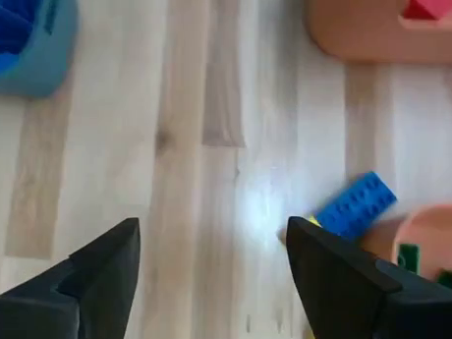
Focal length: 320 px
- What's the planar correction from the current tool axis to the small orange bin at pixel (441,241)?
- Jog 21.2 cm right and 8.9 cm down.
- Teleop check — nudging the hand 30 cm forward, would it still be short of the small orange bin at pixel (441,241)? Yes or no?
- no
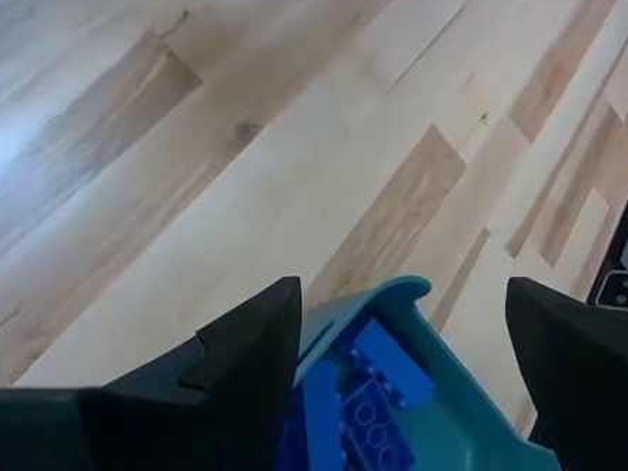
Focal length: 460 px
- Teleop check — nudging the hand 6.5 cm forward, would it still be short of the teal bin at pixel (387,331)? Yes or no?
- yes
